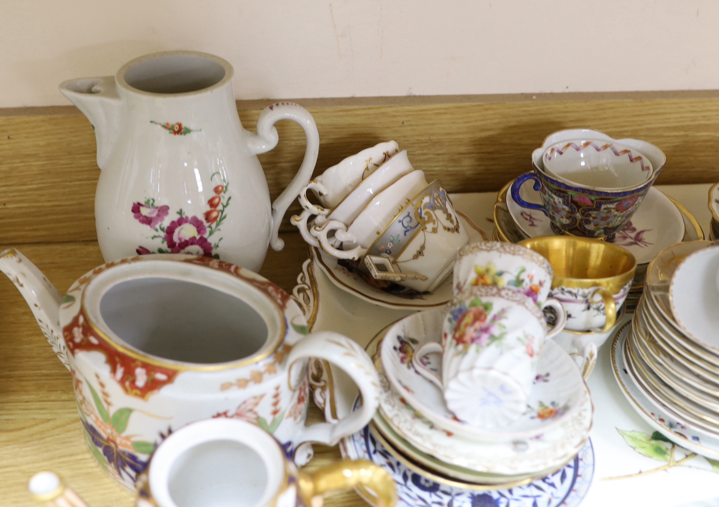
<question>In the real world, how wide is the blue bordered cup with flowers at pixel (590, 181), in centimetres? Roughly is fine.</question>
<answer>roughly 10 centimeters</answer>
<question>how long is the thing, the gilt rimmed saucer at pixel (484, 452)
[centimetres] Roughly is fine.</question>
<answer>roughly 13 centimeters</answer>
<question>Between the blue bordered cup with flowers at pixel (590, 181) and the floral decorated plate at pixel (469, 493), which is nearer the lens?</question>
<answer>the floral decorated plate</answer>
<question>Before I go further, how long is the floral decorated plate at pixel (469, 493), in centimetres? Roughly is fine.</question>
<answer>roughly 17 centimeters</answer>
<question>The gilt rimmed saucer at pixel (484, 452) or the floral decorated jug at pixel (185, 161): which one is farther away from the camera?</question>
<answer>the floral decorated jug</answer>
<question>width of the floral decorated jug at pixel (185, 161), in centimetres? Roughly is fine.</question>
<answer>roughly 18 centimeters</answer>
